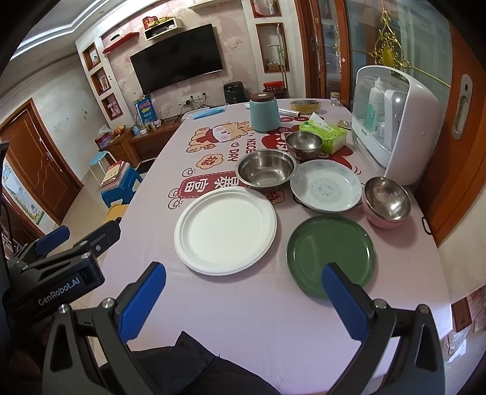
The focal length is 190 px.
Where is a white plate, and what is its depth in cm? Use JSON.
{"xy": [227, 229], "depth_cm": 40.5}
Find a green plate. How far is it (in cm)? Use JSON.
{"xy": [324, 239], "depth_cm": 33.4}
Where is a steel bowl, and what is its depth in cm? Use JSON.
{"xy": [264, 169], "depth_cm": 49.6}
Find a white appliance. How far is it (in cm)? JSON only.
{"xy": [395, 148], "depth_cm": 28.8}
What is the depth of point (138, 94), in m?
1.835
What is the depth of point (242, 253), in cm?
36.1
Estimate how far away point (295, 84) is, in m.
1.668
